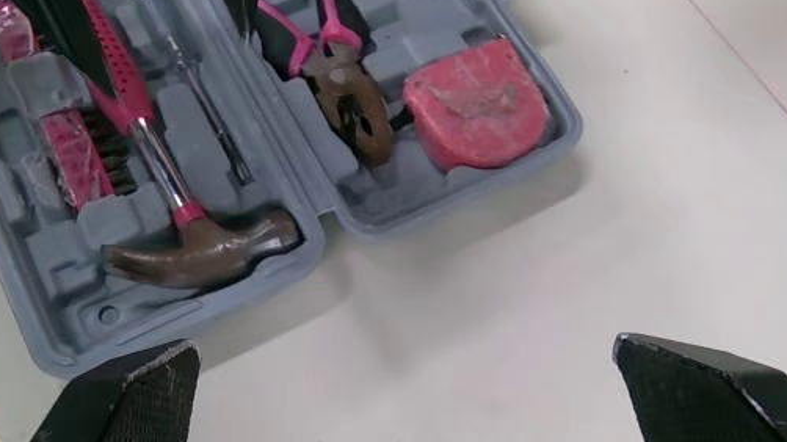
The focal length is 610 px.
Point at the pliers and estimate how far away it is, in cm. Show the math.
Pixel: (350, 96)
Endpoints: (279, 74), (369, 30)
Size in pixels = √((369 − 279)² + (74 − 30)²) = 100 px
Actual size ≈ 4.7 cm
Distance = focal length × actual size ÷ size in pixels = 610 × 4.7 ÷ 100 = 28.7 cm
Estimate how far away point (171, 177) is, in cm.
25.1
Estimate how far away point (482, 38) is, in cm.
28.9
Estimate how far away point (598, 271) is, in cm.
26.9
